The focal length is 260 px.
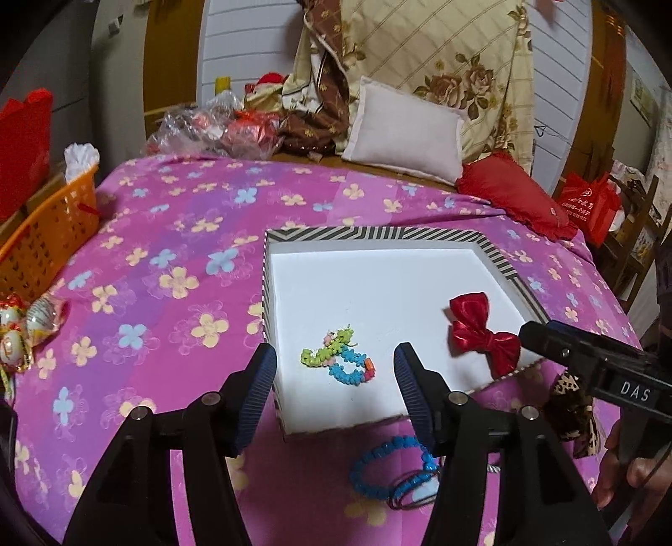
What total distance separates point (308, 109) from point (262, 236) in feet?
1.942

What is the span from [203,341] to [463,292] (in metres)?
0.309

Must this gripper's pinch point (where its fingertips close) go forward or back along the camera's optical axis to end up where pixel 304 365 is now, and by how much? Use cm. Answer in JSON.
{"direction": "forward", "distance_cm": 8.3}

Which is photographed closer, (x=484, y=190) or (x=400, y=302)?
(x=400, y=302)

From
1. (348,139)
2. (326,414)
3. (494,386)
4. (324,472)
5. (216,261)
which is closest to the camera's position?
(324,472)

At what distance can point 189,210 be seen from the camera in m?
0.379

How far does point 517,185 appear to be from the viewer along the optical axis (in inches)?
23.26

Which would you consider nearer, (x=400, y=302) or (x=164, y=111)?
(x=400, y=302)

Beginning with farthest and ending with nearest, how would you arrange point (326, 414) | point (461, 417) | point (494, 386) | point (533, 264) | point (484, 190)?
point (484, 190), point (533, 264), point (494, 386), point (326, 414), point (461, 417)

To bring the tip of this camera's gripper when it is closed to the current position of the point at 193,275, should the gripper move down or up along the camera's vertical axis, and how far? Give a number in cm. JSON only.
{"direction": "up", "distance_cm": 4.2}

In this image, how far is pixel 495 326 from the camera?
10.78 inches

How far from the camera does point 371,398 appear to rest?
0.653 ft

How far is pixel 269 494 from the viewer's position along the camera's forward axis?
132 mm

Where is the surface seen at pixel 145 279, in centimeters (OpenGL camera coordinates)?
(-21.7, 0.2, -23.6)

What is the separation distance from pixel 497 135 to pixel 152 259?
3.612 ft

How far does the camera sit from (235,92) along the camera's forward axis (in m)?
0.794

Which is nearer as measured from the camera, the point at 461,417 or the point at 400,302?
the point at 461,417

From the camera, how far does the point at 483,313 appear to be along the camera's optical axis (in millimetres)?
246

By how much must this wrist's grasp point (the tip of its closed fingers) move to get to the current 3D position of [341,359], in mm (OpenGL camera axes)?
(5, -34, -93)

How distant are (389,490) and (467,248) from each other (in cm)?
36.3

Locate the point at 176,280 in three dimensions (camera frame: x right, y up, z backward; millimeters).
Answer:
(-180, 2, -252)

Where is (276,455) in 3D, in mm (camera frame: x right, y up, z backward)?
(-44, -128, -156)

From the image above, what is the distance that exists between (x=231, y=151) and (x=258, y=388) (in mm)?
765

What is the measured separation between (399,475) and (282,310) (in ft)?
0.616

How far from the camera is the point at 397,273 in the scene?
0.318 metres

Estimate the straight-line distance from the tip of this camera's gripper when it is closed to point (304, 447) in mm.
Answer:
97

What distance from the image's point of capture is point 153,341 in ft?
0.667
